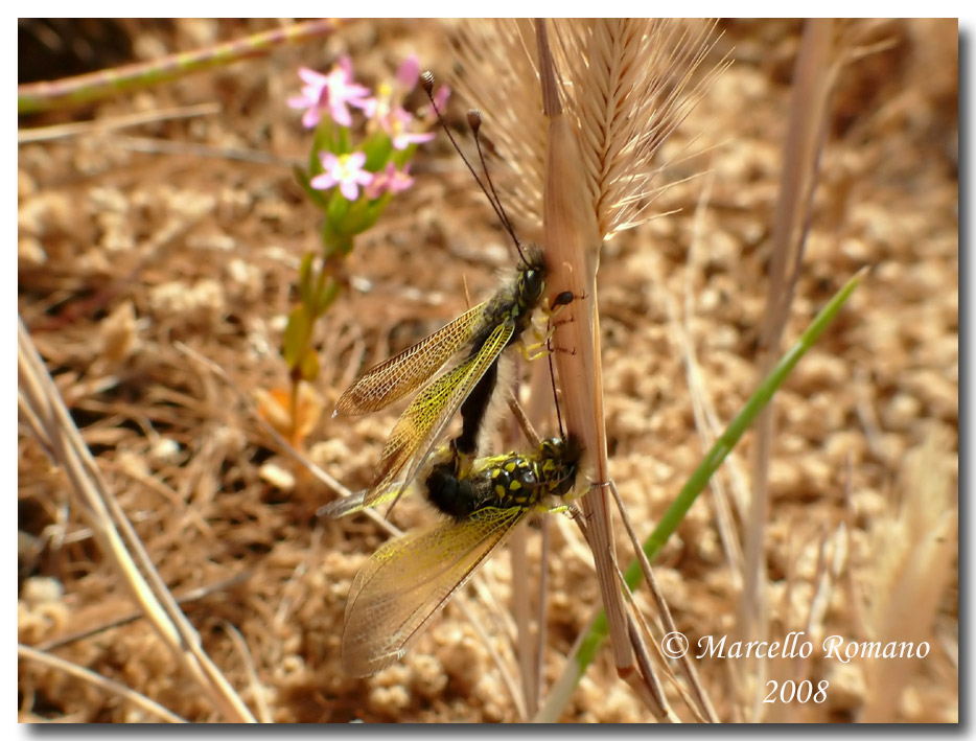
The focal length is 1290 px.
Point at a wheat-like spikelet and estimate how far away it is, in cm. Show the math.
Pixel: (597, 100)
Edge pixels: (465, 98), (693, 107)
Size in pixels = sqrt((693 - 465)^2 + (107 - 98)^2) = 228 px
Physical size: about 1.9 cm
Depth = focal length * physical size / size in pixels = 1290 * 1.9 / 228 = 10.8 cm
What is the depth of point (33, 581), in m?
0.16
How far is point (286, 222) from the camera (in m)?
0.20
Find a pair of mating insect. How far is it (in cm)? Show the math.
Pixel: (450, 469)
Edge pixels: (384, 666), (475, 118)
Size in pixels = sqrt((475 - 384)^2 + (666 - 118)^2) = 556 px
Physical size: about 4.9 cm
Depth = focal length * physical size / size in pixels = 1290 * 4.9 / 556 = 11.4 cm
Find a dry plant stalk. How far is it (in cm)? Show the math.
Pixel: (780, 311)
Edge pixels: (753, 719), (821, 19)
Size in pixels = sqrt((821 - 753)^2 + (719 - 19)^2) = 703 px
Physical size: about 7.6 cm
Depth = focal length * physical size / size in pixels = 1290 * 7.6 / 703 = 13.9 cm
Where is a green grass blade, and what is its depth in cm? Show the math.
Pixel: (707, 472)
Edge pixels: (541, 711), (858, 272)
Size in pixels = sqrt((858 - 541)^2 + (711 - 272)^2) = 541 px
Physical size: about 5.1 cm
Depth = focal length * physical size / size in pixels = 1290 * 5.1 / 541 = 12.2 cm
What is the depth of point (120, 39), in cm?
20.5
